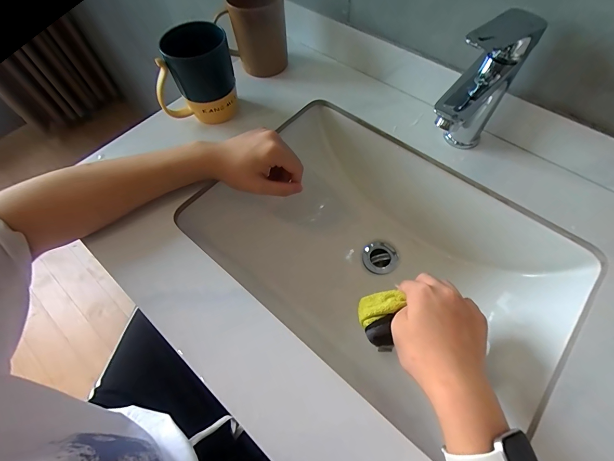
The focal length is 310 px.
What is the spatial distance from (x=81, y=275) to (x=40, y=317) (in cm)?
21.3

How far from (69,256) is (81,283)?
15.3cm

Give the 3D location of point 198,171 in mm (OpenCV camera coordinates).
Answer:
(-140, -76, 403)

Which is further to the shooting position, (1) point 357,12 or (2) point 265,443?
(1) point 357,12

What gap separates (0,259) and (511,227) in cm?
61.2

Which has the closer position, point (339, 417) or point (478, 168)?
point (339, 417)

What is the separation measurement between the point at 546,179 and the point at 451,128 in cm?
20.4

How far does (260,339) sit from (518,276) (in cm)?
35.8

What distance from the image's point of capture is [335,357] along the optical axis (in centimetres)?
43.0

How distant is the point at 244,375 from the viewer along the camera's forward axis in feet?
1.025

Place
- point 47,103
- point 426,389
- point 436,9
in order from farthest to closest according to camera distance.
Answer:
point 47,103 → point 436,9 → point 426,389

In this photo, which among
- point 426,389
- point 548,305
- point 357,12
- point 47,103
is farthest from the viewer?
point 47,103

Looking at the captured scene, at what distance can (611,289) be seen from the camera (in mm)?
333

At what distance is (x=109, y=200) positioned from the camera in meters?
0.396

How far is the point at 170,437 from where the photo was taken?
17.38 inches

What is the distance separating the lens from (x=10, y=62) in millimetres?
1813

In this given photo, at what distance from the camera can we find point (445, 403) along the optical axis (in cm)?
25.3

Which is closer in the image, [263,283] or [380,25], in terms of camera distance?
[263,283]

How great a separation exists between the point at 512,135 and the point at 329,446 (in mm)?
439

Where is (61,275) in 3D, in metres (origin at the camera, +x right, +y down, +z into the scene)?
(-1.082, 0.199, 1.371)

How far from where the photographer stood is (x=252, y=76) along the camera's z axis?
0.524m

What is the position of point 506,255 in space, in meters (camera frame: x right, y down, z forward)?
(0.283, 0.035, 0.440)

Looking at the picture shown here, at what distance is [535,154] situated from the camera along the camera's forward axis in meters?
0.420
